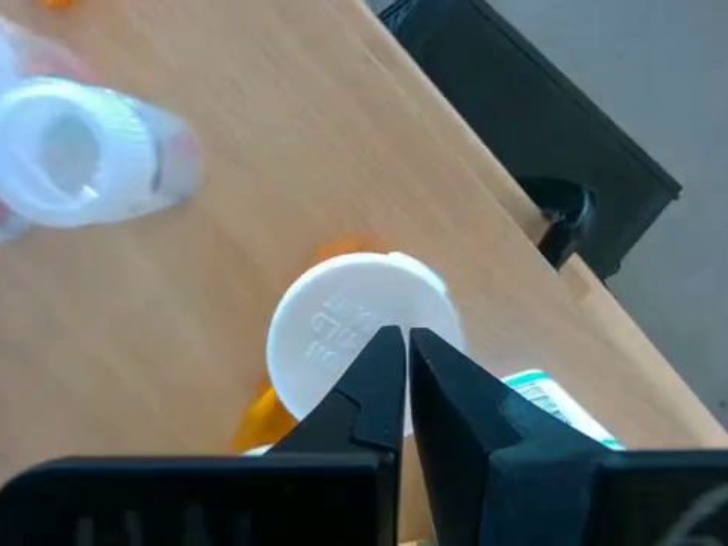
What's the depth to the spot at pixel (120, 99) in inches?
4.6
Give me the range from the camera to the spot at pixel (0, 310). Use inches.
6.9
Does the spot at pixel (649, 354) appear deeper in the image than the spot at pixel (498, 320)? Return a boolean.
true
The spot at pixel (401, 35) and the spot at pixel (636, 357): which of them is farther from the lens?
spot at pixel (401, 35)
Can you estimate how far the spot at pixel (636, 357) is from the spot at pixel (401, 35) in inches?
18.7
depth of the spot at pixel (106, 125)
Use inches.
4.3
